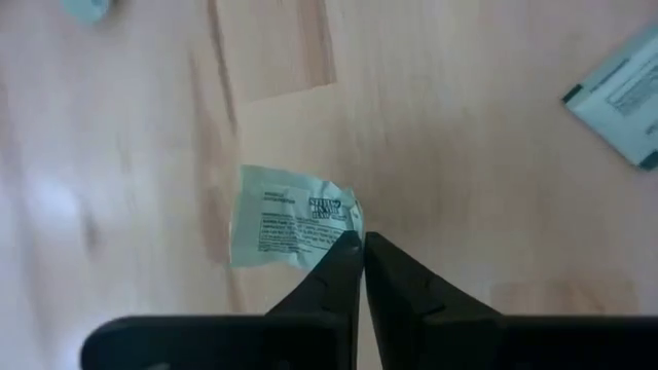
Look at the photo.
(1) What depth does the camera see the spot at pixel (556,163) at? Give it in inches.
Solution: about 4.2 in
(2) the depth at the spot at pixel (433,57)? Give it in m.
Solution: about 0.113 m
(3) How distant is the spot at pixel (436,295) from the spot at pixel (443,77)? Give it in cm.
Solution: about 7.8 cm
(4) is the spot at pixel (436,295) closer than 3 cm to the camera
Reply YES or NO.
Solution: NO
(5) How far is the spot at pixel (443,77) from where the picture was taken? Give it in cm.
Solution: about 11.3 cm
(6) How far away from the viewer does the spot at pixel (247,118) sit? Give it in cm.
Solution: about 13.1 cm
